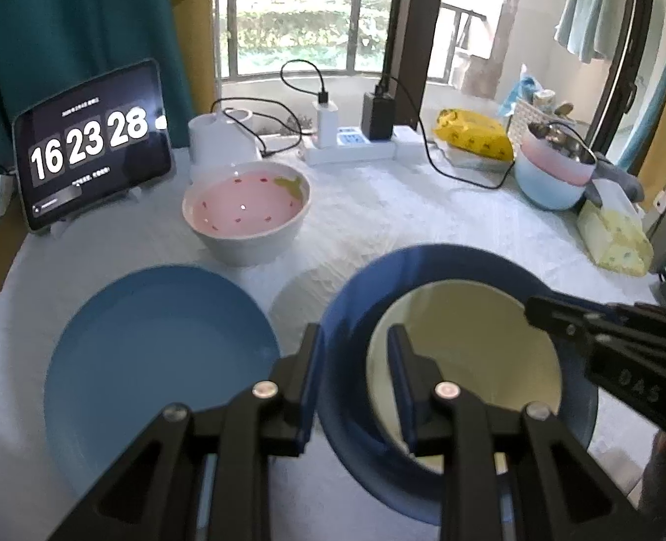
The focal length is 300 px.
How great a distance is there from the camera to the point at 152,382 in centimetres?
18.2

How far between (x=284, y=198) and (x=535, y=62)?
2.525 m

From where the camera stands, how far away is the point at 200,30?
0.271 metres

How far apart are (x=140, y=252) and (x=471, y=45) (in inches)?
95.66

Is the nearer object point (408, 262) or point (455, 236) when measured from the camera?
point (408, 262)

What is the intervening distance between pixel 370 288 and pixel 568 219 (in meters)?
0.382

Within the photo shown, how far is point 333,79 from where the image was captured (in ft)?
5.326

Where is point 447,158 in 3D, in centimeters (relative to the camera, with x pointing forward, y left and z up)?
(42.3, -17.7, 17.4)

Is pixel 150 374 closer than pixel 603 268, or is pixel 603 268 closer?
pixel 150 374

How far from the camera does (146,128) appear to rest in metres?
0.313

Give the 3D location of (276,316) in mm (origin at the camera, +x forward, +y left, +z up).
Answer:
(242, 46, -37)

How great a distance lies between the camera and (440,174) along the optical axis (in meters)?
0.404

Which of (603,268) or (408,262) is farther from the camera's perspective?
(603,268)

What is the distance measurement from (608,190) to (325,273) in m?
0.399

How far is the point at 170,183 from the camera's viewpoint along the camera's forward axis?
1.172ft

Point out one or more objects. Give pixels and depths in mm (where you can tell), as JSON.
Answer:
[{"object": "light blue plate", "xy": [157, 359], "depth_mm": 193}, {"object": "tissue box", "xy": [611, 236], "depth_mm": 256}, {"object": "pale cream bowl", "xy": [473, 350], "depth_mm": 181}, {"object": "tablet clock", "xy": [93, 143]}, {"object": "yellow packet", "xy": [473, 138], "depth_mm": 398}, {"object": "dark blue plate", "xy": [350, 325], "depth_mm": 169}]

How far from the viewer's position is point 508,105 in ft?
1.450

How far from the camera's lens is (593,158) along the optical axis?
0.288m
